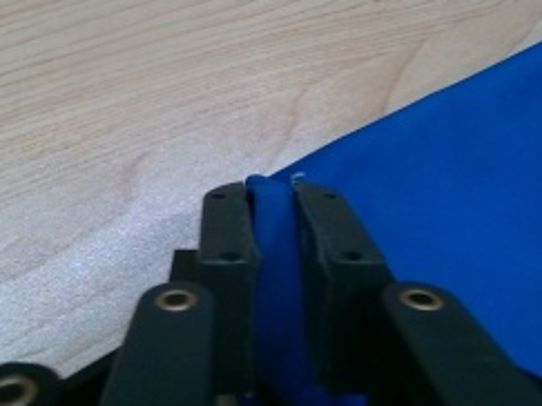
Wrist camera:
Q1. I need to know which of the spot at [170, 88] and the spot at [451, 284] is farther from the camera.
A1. the spot at [170, 88]

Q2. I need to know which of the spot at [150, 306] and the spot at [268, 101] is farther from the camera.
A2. the spot at [268, 101]

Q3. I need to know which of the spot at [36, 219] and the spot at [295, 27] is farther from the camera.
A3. the spot at [295, 27]

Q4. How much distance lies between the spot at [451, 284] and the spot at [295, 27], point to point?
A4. 9.8 cm

